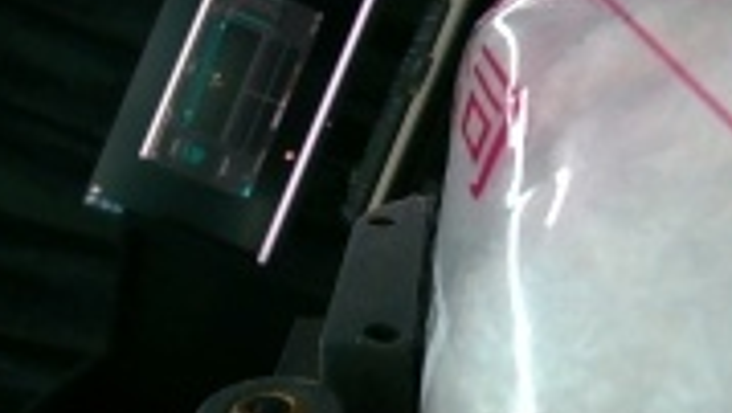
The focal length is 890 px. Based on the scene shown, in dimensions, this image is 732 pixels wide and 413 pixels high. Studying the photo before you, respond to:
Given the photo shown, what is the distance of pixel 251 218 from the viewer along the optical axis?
2026mm

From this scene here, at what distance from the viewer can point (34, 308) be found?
2.41 m

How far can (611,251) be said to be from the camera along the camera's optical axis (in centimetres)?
7.5

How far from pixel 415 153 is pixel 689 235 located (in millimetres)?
1312

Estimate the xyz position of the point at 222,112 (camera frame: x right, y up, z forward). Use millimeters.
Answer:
(-304, 202, 2022)

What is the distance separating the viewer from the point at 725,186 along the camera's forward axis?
7.1 centimetres

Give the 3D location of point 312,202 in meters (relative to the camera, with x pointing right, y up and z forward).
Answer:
(-0.112, 0.006, 2.026)

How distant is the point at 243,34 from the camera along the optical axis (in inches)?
79.27

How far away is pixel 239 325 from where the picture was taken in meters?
2.05

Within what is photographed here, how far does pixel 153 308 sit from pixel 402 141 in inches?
35.77

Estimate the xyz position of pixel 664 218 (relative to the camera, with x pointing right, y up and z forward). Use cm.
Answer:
(2.5, -0.1, 7.3)

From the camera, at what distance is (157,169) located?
204.3 centimetres

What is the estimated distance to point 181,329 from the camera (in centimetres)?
206.8

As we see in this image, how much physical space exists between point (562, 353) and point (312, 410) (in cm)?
2.4

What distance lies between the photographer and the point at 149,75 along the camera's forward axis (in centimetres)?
203.7
